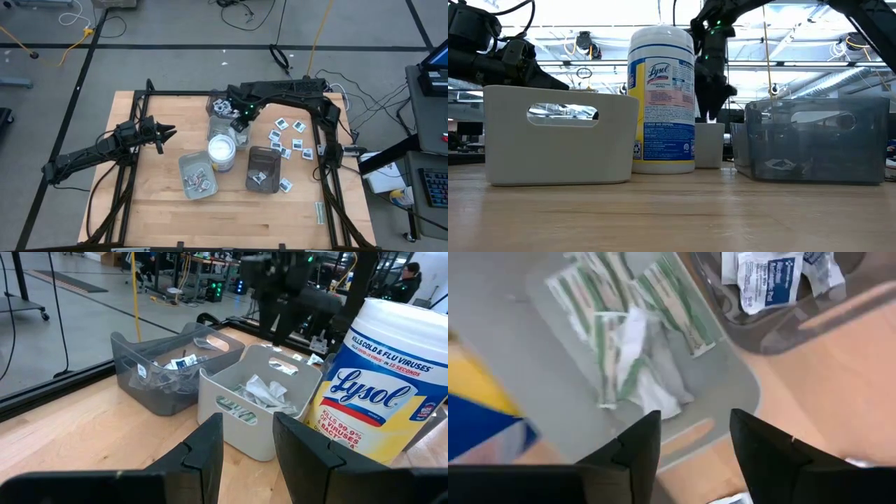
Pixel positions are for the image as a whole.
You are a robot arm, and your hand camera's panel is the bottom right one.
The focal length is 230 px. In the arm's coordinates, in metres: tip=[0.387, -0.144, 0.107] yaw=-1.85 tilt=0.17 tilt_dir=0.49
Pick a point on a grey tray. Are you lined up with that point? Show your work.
Grey tray: at (729, 385)
Where the gripper would land: (698, 374)
Gap right in the image ≈ 0.027 m
Gap up in the image ≈ -0.009 m
Image right, in the arm's axes = (cos(yaw), sin(yaw)) = (cos(-1.85), sin(-1.85)) = (-0.276, -0.961)
Image up, in the arm's axes = (-sin(yaw), cos(yaw)) = (0.961, -0.276)
Move = gap right × image right + gap up × image up = 0.027 × (-0.276, -0.961) + (-0.009) × (0.961, -0.276) = (-0.016, -0.023) m
New position = tip + move = (0.387, -0.144) + (-0.016, -0.023) = (0.371, -0.167) m
Distance to move = √((-0.016)² + (-0.023)²) = 0.028 m
Lined up (within 0.02 m)? 0.028 ≥ 0.02, so no
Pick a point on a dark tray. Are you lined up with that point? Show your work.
Dark tray: at (777, 329)
Where the gripper would land: (698, 374)
Gap right in the image ≈ 0.065 m
Gap up in the image ≈ 0.041 m
Image right, in the arm's axes = (cos(yaw), sin(yaw)) = (cos(-1.85), sin(-1.85)) = (-0.276, -0.961)
Image up, in the arm's axes = (-sin(yaw), cos(yaw)) = (0.961, -0.276)
Move = gap right × image right + gap up × image up = 0.065 × (-0.276, -0.961) + 0.041 × (0.961, -0.276) = (0.021, -0.074) m
New position = tip + move = (0.387, -0.144) + (0.021, -0.074) = (0.408, -0.218) m
Distance to move = √(0.021² + (-0.074)²) = 0.077 m
Lined up (within 0.02 m)? 0.077 ≥ 0.02, so no
